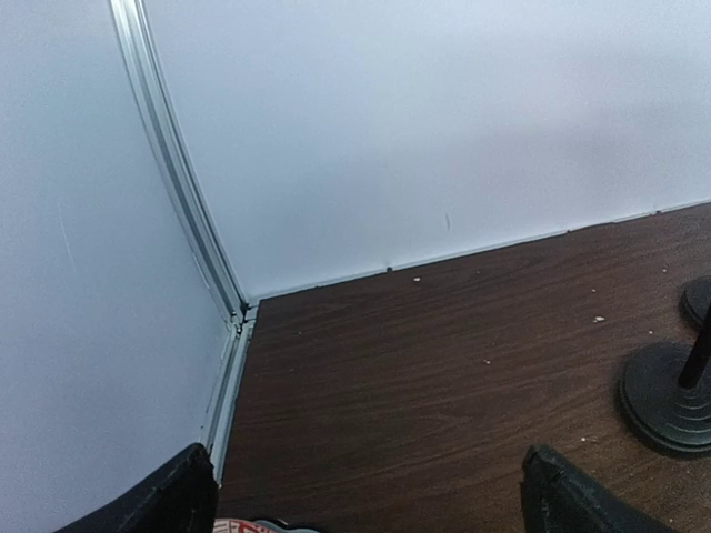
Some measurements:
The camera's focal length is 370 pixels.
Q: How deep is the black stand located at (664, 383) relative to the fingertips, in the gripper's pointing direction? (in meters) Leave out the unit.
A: 0.101
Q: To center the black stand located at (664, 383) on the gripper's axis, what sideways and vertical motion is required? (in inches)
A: right: 8.9, then down: 2.9
